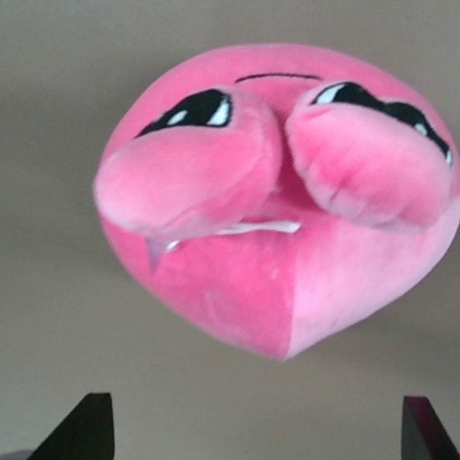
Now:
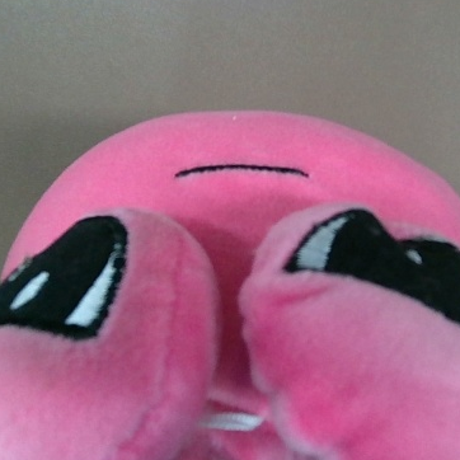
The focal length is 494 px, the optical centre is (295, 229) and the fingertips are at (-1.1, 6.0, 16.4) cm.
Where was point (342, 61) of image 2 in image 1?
[343, 9]
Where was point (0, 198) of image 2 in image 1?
[77, 124]
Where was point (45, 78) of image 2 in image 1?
[110, 26]
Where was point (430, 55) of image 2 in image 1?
[413, 2]
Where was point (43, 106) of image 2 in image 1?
[109, 49]
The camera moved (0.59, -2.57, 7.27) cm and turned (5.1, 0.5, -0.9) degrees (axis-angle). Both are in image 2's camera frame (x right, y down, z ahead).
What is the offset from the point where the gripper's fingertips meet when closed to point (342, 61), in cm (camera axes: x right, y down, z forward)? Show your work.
In image 1: (343, 9)
Lens distortion: small
With the camera's turn undone = (343, 9) rotated by (-5.1, -0.5, 0.9) degrees = (340, 61)
Shift in x = 340 - 342 = -2 px, too small to triangulate
Depth by eye ≈ 23.2 cm
Right of the camera = (x - centre x) * depth / focal length = (342 - 295) * 23.2 / 494 = 2.2 cm
Down from the camera = (y - centre y) * depth / focal length = (61 - 229) * 23.2 / 494 = -7.9 cm
Offset = (right, down, depth) - fingertips = (2.2, -7.9, 23.2) - (-1.1, 6.0, 16.4) = (3.3, -13.9, 6.8) cm
Between the fingers? no
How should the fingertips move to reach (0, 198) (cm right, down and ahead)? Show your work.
In image 1: (77, 124)
Lens distortion: small
With the camera's turn undone = (77, 124) rotated by (-5.1, -0.5, 0.9) degrees = (76, 166)
Shift in x = 76 - 0 = 76 px
Pixels from centre = 76 - 295 = -219 px
Depth = (focal length * move right - pixels from centre * move ahead) / shift = (494 * 0.59 - (-219) * 7.27) / 76 = (291.46 - (-1592.13)) / 76 = 1883.59 / 76 = 24.8 cm
Right of the camera ≈ -15.0 cm
Down from the camera ≈ -1.6 cm
Offset = (right, down, depth) - fingertips = (-15.0, -1.6, 24.8) - (-1.1, 6.0, 16.4) = (-13.9, -7.6, 8.4) cm
Between the fingers? no
